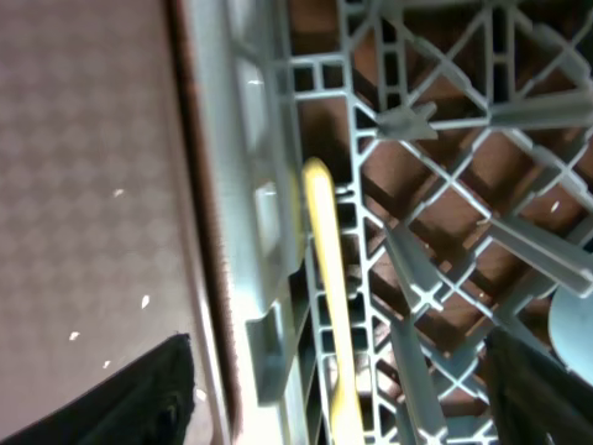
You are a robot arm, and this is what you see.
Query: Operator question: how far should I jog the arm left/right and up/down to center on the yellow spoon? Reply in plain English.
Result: The gripper is lined up with the yellow spoon once it moves 0.6 cm left and 0.9 cm up.
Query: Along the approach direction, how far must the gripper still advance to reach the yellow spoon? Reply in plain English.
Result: The gripper's remaining advance to be level with the yellow spoon is 9.8 cm.
